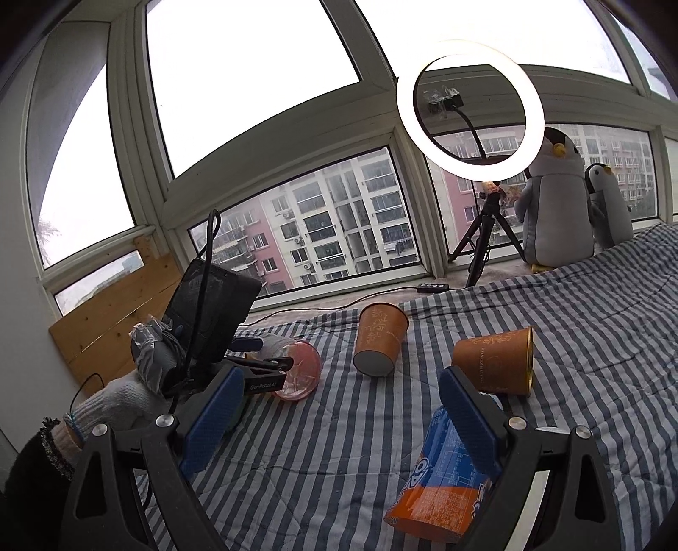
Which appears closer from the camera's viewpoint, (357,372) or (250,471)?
(250,471)

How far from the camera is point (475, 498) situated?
11.3cm

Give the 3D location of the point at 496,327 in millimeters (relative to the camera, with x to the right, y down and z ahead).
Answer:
(228, 49, 332)

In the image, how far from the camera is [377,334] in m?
0.328

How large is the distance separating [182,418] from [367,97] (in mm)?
569

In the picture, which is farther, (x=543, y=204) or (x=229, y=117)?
(x=229, y=117)

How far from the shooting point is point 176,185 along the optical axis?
0.603 m

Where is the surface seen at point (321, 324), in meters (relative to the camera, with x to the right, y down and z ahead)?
(-0.037, 0.060, 0.516)

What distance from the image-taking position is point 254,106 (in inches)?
19.31

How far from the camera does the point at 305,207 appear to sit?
0.623 meters

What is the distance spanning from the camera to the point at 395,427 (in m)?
0.253

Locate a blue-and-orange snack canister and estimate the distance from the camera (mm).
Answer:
(440,483), 127 mm

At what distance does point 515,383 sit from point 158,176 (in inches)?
37.04

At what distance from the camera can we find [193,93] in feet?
1.596

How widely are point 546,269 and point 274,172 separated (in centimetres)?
63.2

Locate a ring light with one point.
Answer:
(470, 114)

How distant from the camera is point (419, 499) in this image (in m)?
0.123

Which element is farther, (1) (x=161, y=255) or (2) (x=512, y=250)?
(1) (x=161, y=255)

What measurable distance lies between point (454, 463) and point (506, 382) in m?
0.110
